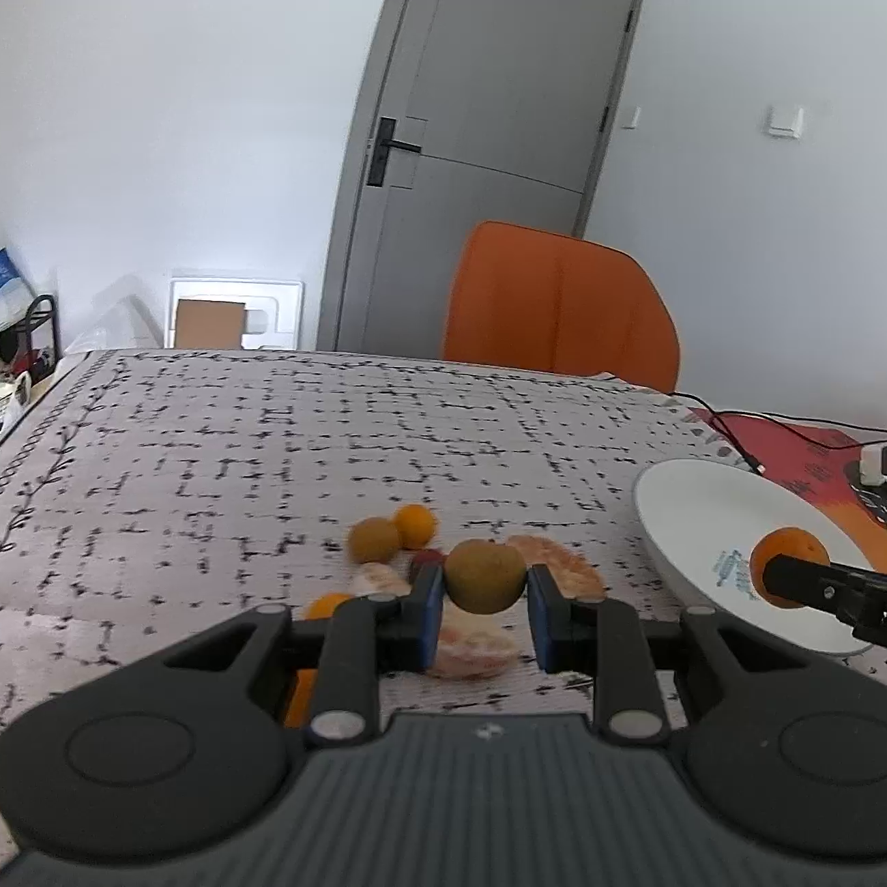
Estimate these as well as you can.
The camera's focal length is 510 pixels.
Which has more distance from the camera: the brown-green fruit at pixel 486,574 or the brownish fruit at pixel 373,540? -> brownish fruit
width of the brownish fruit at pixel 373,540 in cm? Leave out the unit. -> 2.7
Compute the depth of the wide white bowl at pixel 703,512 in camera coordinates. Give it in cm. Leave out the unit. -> 36.0
